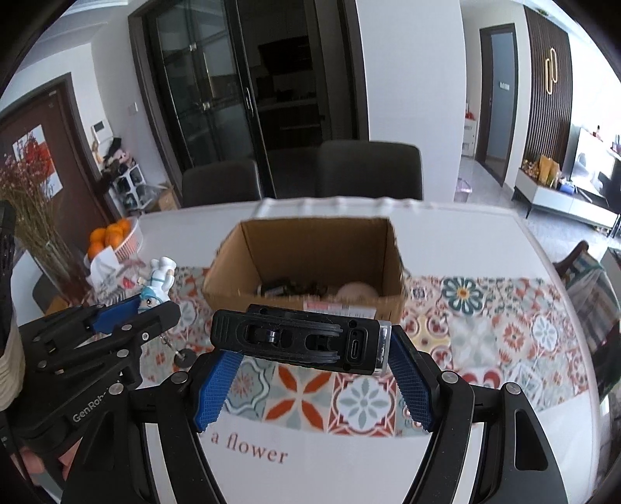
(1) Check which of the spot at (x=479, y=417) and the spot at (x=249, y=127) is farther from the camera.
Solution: The spot at (x=249, y=127)
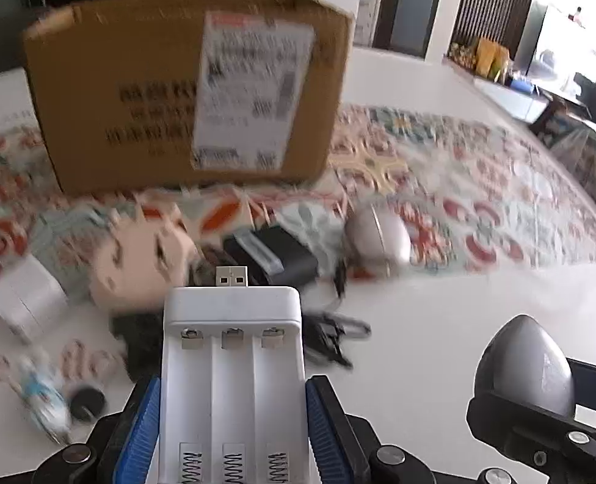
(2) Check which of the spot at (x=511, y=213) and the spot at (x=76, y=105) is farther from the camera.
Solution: The spot at (x=511, y=213)
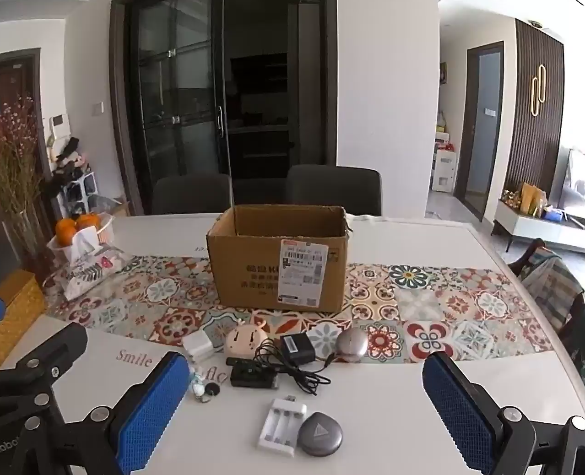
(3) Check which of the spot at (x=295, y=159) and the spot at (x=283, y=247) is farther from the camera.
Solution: The spot at (x=295, y=159)
